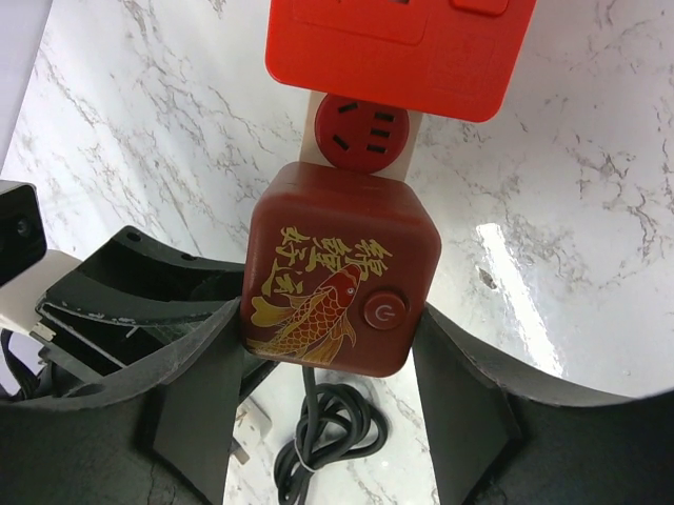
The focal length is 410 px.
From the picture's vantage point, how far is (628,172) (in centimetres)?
15.8

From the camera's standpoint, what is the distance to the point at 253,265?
0.12 m

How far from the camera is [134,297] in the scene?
7.65 inches

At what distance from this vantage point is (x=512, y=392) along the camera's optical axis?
68mm

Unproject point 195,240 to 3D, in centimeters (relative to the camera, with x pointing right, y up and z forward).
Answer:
(-12.4, 1.2, 36.4)

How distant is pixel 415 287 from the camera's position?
0.391ft

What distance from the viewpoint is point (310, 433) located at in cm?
32.3

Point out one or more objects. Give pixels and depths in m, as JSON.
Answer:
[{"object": "brighter red block", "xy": [400, 47], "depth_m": 0.099}]

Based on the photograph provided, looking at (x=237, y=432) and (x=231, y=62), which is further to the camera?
(x=237, y=432)

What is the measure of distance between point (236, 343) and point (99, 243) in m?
0.46

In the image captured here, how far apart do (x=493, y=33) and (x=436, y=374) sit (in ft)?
0.28

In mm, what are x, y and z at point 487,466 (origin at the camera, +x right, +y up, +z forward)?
(28, -39, 75)

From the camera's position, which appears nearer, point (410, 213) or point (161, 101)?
point (410, 213)

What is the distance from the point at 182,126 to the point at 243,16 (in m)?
0.11

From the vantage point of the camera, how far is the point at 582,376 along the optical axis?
19.7cm

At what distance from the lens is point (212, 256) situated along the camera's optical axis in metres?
0.36

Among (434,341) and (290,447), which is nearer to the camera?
(434,341)

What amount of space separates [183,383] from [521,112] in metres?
0.17
